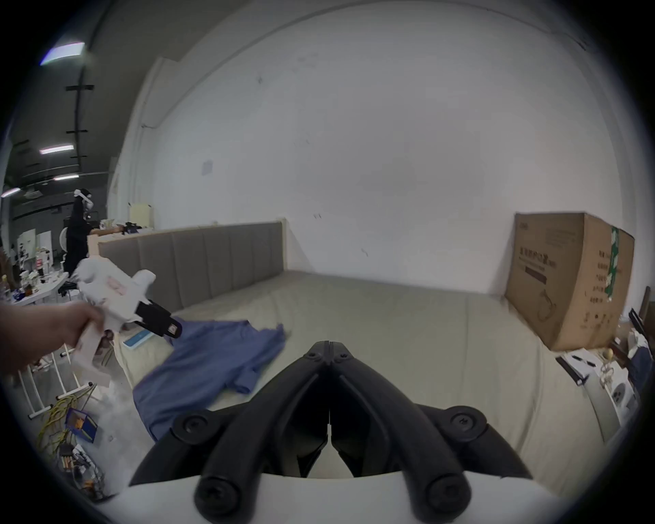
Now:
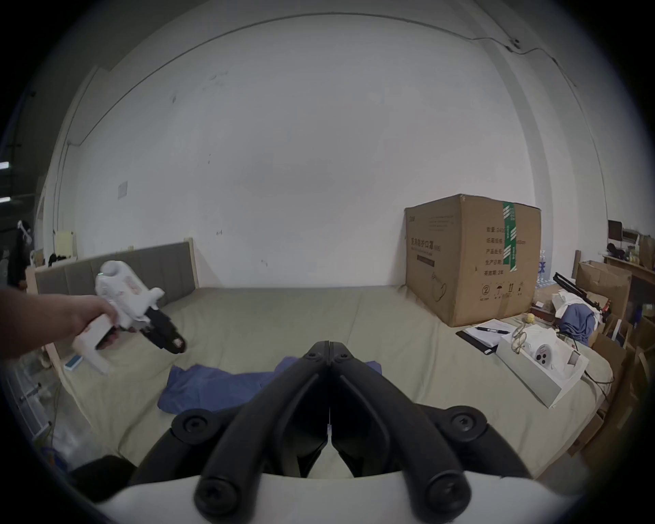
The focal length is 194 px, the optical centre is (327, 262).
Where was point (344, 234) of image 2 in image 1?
[453, 232]
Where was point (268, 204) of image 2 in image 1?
[375, 191]
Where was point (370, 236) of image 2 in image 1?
[479, 238]
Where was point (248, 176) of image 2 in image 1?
[352, 158]
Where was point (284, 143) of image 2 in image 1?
[391, 127]
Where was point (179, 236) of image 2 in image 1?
[270, 216]
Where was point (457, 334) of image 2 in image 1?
[557, 359]
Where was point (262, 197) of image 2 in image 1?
[368, 182]
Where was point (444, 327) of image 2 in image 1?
[546, 350]
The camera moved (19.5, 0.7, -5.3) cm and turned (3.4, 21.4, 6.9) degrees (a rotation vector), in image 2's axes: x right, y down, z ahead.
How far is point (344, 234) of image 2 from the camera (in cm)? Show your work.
Same point in image 1: (453, 232)
Lens distortion: too large to triangulate
Depth by eye ≈ 119.1 cm
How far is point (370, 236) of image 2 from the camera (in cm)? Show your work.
Same point in image 1: (479, 238)
Lens distortion: too large to triangulate
Depth by eye ≈ 118.5 cm
